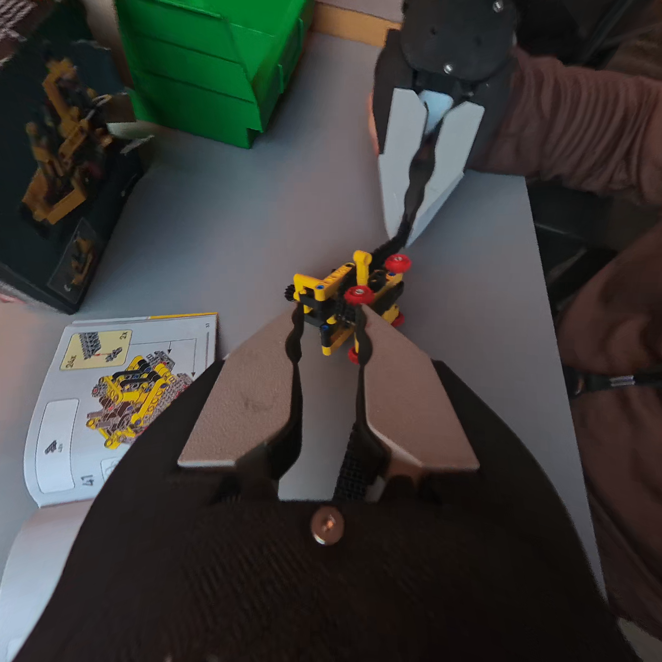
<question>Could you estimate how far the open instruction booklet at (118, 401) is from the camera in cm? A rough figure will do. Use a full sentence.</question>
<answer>In this image, the depth of the open instruction booklet at (118, 401) is roughly 18cm.</answer>
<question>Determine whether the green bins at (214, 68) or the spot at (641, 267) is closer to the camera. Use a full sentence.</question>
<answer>Checking the green bins at (214, 68) against the spot at (641, 267), the one with less depth is the green bins at (214, 68).</answer>
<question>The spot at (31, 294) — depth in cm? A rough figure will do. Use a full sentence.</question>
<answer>From the viewpoint of this photo, the spot at (31, 294) is 17cm away.</answer>
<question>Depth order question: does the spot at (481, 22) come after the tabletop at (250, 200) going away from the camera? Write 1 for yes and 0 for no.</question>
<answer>0</answer>
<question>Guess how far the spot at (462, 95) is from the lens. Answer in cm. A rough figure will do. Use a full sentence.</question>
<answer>The image puts the spot at (462, 95) at a depth of 19cm.</answer>
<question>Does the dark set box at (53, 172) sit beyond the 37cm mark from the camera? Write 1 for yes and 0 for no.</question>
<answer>0</answer>
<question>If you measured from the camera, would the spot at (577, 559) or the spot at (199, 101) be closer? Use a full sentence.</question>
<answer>Of the spot at (199, 101) and the spot at (577, 559), the one nearer the lens is the spot at (577, 559).</answer>
